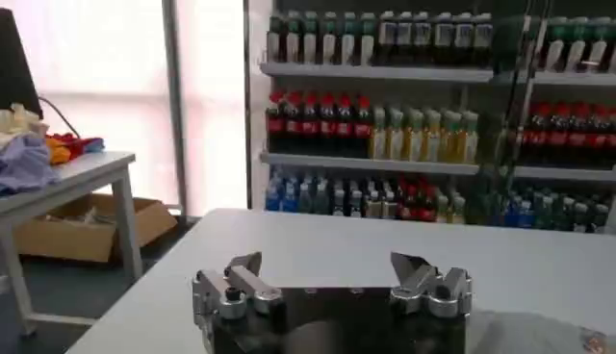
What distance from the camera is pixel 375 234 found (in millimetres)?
524

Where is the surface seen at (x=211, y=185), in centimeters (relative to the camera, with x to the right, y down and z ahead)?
(-63.8, 2.8, 207.3)

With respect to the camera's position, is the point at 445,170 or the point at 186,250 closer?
the point at 186,250

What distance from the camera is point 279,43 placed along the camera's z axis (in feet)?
4.063

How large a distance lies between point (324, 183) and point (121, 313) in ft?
3.606

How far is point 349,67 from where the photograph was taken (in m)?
1.212

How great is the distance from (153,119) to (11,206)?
1.488 metres

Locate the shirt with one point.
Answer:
(539, 332)

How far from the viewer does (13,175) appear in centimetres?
66.7

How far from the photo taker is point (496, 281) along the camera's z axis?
1.343 feet

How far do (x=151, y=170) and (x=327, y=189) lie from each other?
52.12 inches

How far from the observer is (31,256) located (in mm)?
1823

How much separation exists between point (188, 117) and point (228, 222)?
1.599 meters

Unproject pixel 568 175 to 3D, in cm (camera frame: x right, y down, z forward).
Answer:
(100.8, -2.1, 122.4)

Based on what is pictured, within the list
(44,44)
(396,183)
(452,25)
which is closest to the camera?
(452,25)

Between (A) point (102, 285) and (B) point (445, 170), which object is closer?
(B) point (445, 170)

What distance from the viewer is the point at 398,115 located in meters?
1.258

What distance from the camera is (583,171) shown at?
1.202 meters
